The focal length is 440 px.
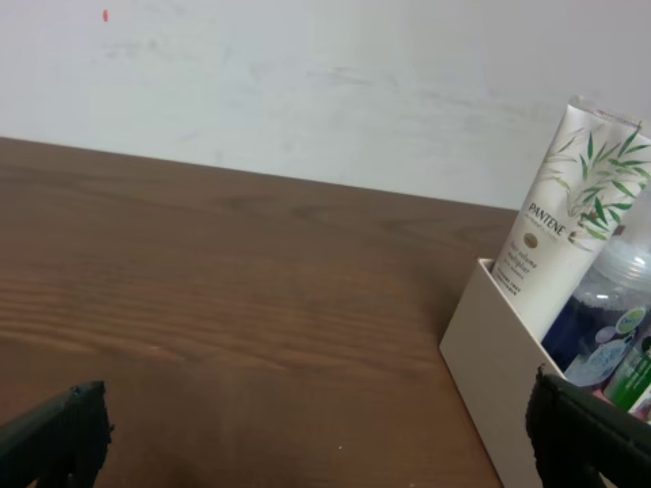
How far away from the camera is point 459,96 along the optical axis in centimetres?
57.4

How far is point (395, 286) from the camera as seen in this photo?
0.441 m

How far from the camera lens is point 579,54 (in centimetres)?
55.5

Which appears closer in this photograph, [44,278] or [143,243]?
[44,278]

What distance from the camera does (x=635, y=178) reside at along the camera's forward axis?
0.768 feet

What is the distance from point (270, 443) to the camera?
0.269 metres

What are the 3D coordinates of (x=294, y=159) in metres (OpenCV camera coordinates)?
(-0.042, -0.116, 0.604)

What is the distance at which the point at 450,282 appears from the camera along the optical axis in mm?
468

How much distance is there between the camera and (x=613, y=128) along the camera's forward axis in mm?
243

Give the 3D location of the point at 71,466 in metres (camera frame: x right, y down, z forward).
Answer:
(-0.048, 0.042, 0.081)

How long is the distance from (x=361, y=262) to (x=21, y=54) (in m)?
0.472

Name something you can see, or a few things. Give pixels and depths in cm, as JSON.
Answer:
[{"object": "bottle", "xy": [616, 305], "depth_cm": 30.0}, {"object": "tube", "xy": [571, 204], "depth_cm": 26.0}]

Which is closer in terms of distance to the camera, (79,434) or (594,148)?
(79,434)

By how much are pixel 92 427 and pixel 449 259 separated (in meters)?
0.461

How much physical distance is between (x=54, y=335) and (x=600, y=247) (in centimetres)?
36.2

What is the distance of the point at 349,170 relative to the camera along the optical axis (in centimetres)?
61.9

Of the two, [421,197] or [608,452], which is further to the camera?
[421,197]

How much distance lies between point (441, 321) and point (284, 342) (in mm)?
152
